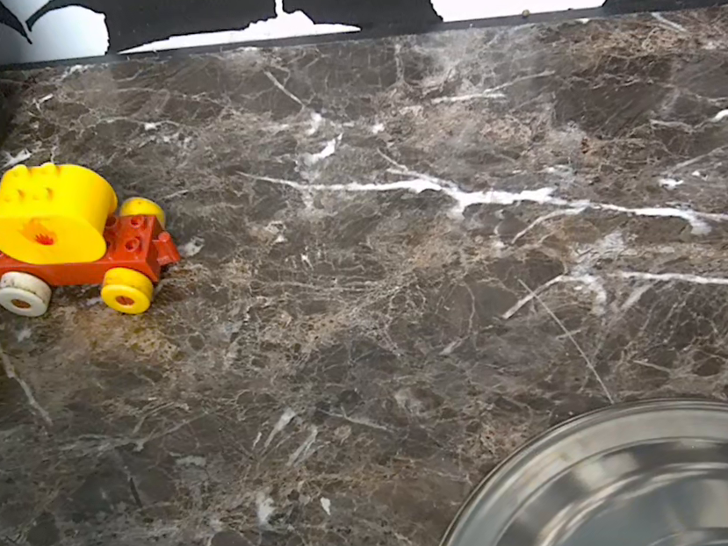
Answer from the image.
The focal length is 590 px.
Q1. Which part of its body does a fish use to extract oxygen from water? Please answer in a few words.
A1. Its gills.

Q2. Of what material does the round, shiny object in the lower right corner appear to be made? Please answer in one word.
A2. Metal

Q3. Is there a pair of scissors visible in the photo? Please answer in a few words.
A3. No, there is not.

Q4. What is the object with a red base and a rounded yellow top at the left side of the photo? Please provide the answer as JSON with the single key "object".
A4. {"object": "toy vehicle"}

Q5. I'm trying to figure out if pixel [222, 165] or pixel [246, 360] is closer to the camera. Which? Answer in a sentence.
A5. Comparing how far pixel [222, 165] and pixel [246, 360] are from the camera, the nearer is pixel [246, 360].

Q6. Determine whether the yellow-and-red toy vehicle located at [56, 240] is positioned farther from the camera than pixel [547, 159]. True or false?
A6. False

